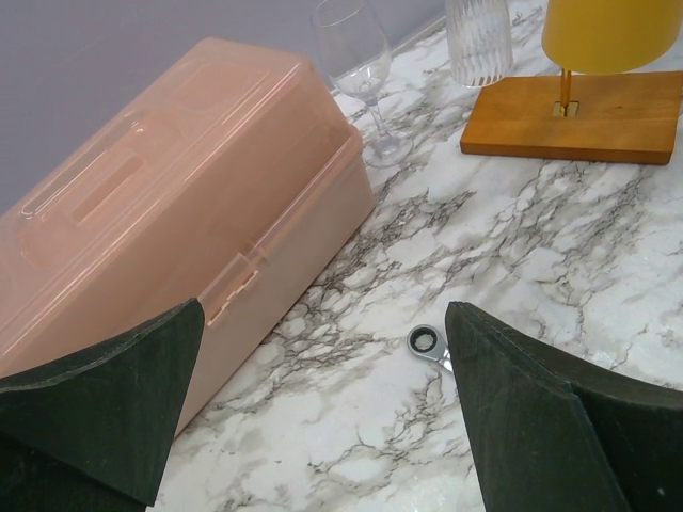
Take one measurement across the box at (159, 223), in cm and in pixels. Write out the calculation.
Real span: about 26.6 cm
Endpoints: (80, 149), (271, 329)
Span in the image = sqrt((271 - 80)^2 + (329 - 149)^2) = 262 px
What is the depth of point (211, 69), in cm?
41.4
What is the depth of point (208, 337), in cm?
39.2
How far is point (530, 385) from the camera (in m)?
0.084
